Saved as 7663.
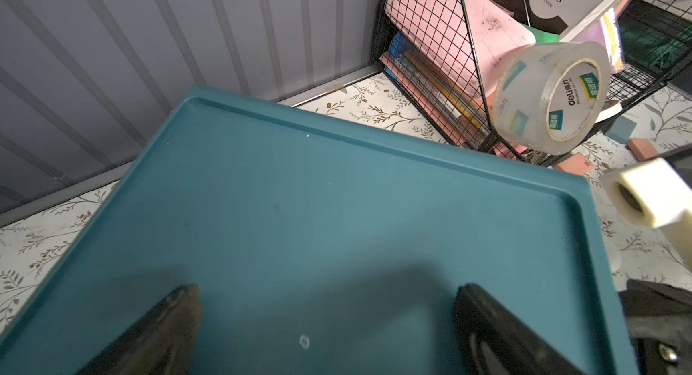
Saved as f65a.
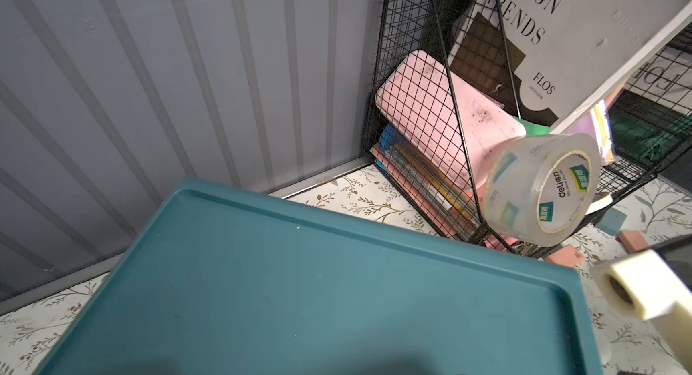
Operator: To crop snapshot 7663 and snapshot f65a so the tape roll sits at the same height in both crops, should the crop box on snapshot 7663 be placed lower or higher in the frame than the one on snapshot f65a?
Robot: higher
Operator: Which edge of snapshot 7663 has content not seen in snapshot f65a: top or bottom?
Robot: bottom
